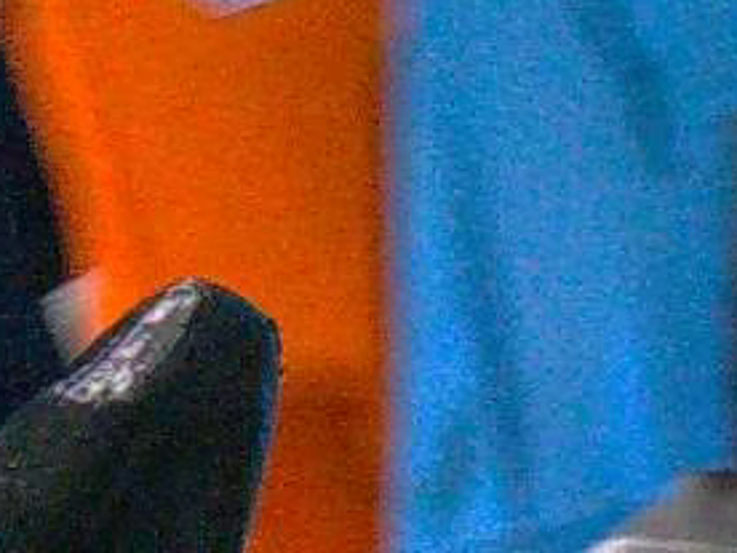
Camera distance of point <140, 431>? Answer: Roughly 8 cm
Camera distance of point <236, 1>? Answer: Roughly 51 cm
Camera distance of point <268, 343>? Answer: Roughly 10 cm
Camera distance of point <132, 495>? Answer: Roughly 7 cm
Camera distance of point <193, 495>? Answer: Roughly 8 cm
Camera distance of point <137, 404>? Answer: Roughly 8 cm
